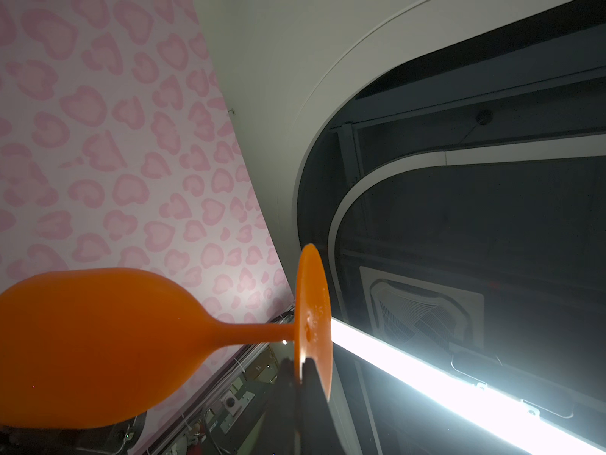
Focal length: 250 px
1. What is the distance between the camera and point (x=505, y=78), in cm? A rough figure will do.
149 cm
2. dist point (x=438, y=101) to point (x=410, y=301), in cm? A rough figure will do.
144 cm
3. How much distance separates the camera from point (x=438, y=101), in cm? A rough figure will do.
175 cm
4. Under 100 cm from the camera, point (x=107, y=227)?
yes
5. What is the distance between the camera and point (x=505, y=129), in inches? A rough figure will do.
73 in
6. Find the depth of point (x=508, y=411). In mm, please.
494 mm
